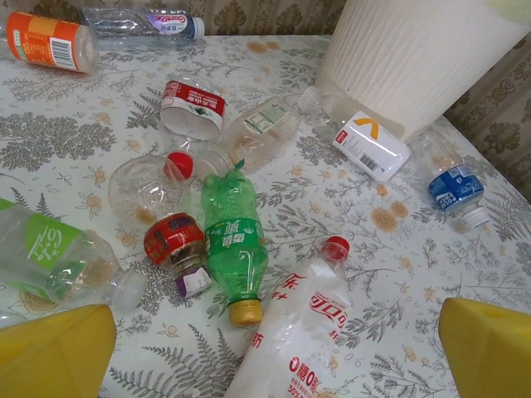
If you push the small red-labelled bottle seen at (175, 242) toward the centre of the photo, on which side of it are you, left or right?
Left
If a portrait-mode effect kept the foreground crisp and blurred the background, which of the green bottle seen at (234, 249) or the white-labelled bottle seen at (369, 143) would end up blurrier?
The white-labelled bottle
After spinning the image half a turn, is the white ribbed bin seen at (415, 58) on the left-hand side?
Yes
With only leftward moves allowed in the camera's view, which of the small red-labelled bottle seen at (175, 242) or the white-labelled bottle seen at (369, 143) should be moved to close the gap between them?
The white-labelled bottle
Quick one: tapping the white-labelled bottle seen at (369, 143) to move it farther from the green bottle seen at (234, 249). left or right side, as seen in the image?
Left
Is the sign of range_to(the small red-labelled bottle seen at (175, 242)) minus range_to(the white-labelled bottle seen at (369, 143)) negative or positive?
Negative
